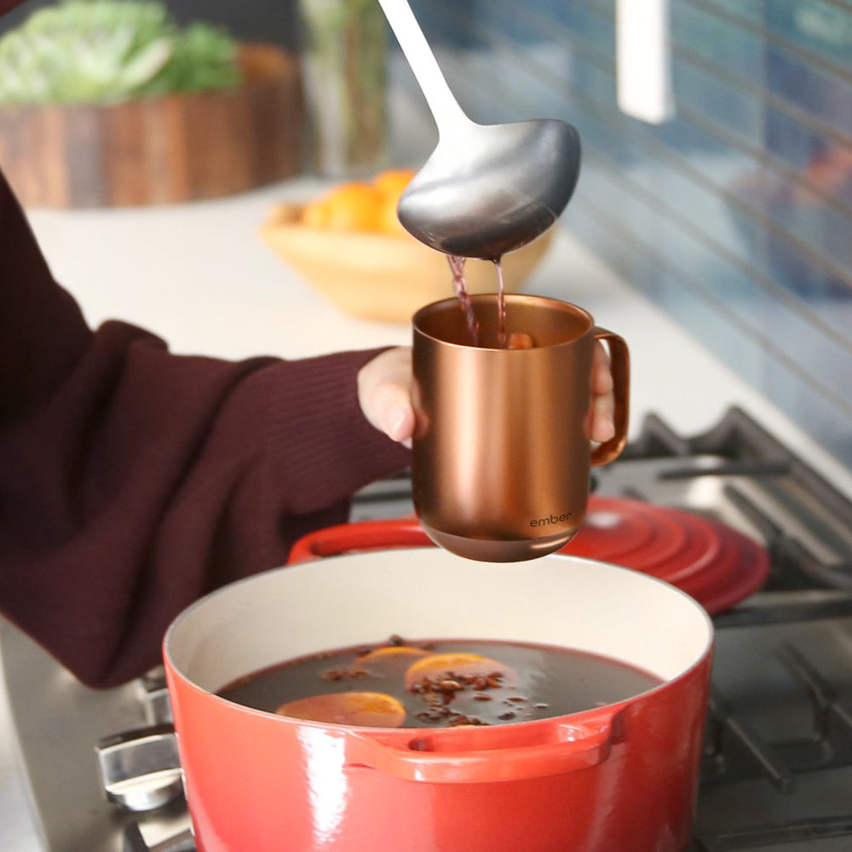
Query: Report the depth value at the red pot lid at (603, 538).
Result: Approx. 1.25m
Query: how much farther is the yellow bowl at (384, 266) compared to the copper mug at (509, 424)
Result: Approx. 0.85m
Query: Which is at a greater distance from the camera, the orange slice at (348, 710) or the surface at (69, 444)?
Result: The surface at (69, 444)
Query: For my depth test, please say which of the surface at (20, 430) and the pot handle at (488, 761) is the farther object.
Result: The surface at (20, 430)
Query: depth from camera for the surface at (823, 639)
Result: Approx. 1.24m
Query: please estimate depth for the surface at (521, 423)
Result: Approx. 0.96m
